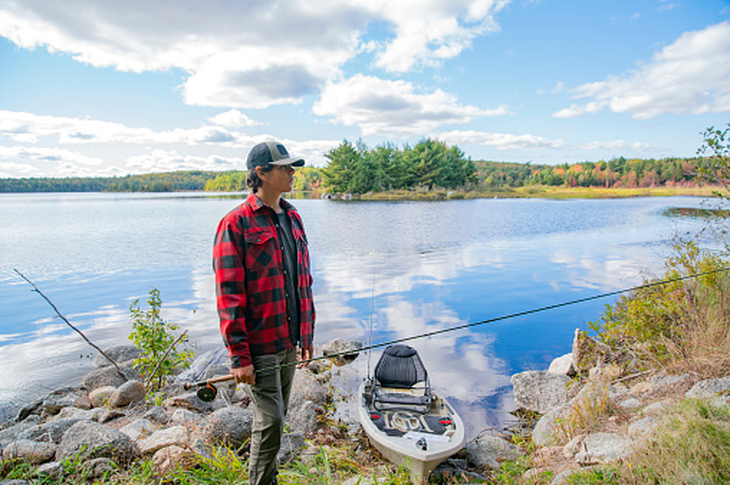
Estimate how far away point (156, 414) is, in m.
5.305
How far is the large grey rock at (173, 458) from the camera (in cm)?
382.2
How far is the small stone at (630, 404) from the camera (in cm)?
486.9
